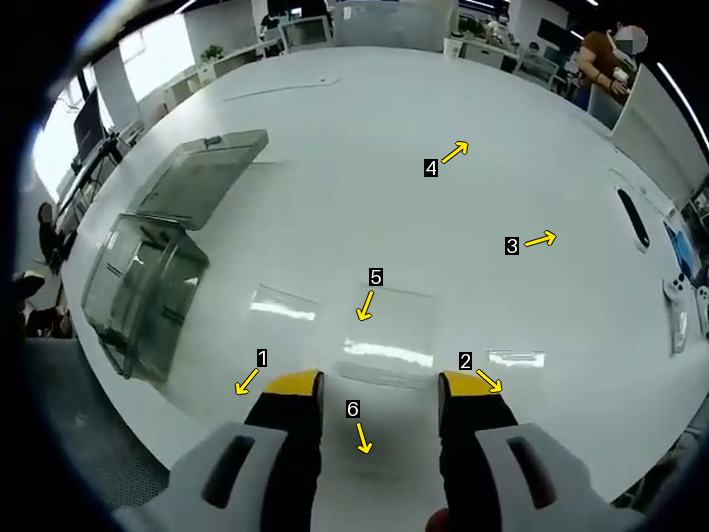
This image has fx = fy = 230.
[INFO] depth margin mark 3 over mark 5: 0.029 metres
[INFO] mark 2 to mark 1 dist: 0.161 metres
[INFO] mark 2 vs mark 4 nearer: Mark 2
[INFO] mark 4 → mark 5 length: 0.223 metres
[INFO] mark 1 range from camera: 0.113 metres
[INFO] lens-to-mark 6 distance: 0.101 metres
